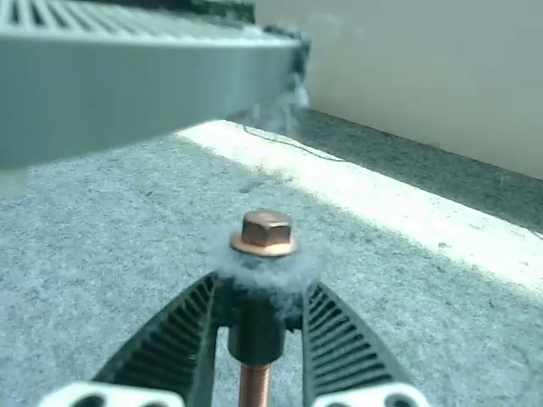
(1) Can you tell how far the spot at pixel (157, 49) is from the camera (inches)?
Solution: 2.4 in.
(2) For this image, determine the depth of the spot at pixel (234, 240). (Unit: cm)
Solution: Estimated at 10.8 cm.
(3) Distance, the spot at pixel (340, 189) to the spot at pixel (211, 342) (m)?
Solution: Just about 0.309 m.
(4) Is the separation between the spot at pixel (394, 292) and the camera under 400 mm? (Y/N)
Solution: Y
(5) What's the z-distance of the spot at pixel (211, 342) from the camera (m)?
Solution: Depth: 0.098 m.
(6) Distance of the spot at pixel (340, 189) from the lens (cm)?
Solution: 39.2 cm or so.
